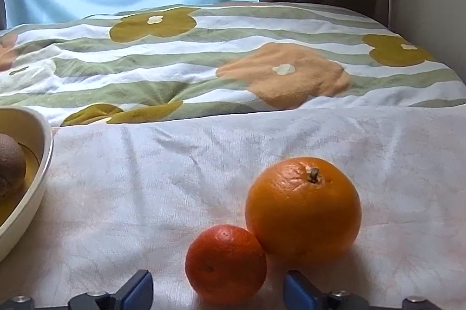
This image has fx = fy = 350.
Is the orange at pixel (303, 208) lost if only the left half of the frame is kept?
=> yes
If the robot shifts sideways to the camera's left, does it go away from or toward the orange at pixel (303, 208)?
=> away from
